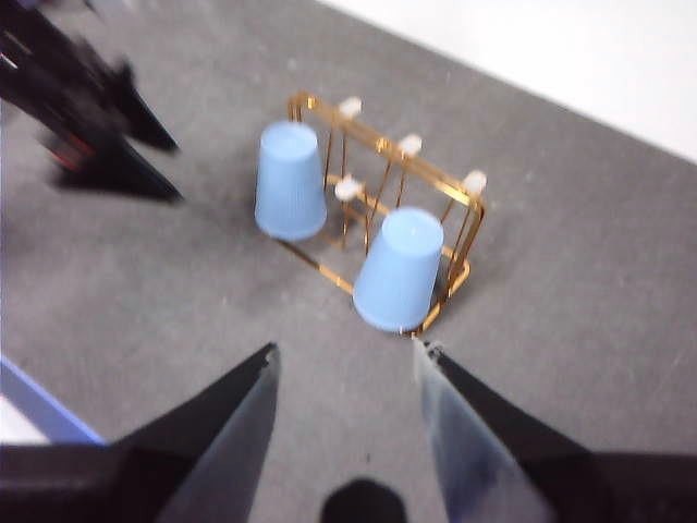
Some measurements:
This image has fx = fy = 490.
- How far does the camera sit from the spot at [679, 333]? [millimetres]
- about 562 mm
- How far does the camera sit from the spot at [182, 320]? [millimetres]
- about 520 mm
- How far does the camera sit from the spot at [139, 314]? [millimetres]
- about 519 mm
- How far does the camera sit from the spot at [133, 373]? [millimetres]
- about 483 mm
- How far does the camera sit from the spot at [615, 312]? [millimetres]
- about 573 mm
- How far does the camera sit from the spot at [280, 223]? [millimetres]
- about 522 mm
